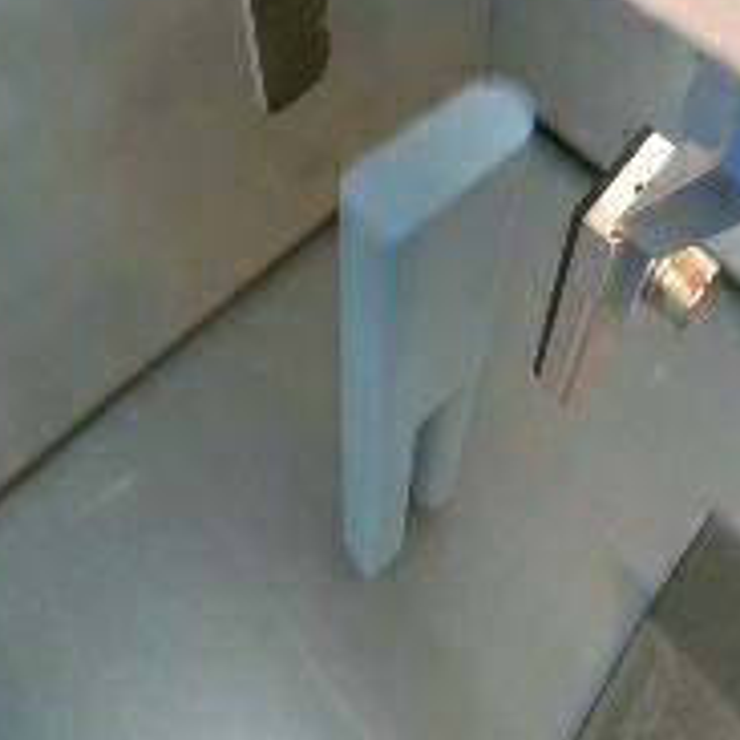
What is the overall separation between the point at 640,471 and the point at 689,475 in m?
0.02

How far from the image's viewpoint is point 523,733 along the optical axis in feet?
0.77

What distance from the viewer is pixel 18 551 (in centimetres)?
25.9

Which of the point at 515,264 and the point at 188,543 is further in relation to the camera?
the point at 515,264

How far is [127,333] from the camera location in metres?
0.28

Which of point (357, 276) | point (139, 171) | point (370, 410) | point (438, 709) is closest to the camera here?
point (357, 276)

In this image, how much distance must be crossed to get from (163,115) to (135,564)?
0.483ft

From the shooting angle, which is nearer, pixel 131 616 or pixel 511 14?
pixel 131 616

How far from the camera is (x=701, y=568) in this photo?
234 millimetres

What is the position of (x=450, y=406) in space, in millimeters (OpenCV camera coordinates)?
(28, 9, 221)

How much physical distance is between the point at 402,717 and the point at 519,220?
20.4 cm

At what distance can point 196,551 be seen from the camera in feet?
0.86

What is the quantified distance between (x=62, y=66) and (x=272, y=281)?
11.8cm

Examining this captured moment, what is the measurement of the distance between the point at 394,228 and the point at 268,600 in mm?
155

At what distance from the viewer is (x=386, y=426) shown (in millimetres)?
186

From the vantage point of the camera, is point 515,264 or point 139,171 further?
point 515,264

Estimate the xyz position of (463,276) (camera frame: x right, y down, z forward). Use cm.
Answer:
(2.5, -1.9, 16.7)

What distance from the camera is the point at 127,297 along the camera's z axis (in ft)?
0.93

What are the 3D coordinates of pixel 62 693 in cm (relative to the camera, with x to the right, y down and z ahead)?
(-11.3, 8.9, 23.7)

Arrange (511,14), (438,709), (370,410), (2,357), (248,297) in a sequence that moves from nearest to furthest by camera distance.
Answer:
(370,410)
(438,709)
(2,357)
(248,297)
(511,14)

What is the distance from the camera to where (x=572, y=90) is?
1.172 feet

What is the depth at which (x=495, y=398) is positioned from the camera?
29.5 cm

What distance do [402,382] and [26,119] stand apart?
0.612ft
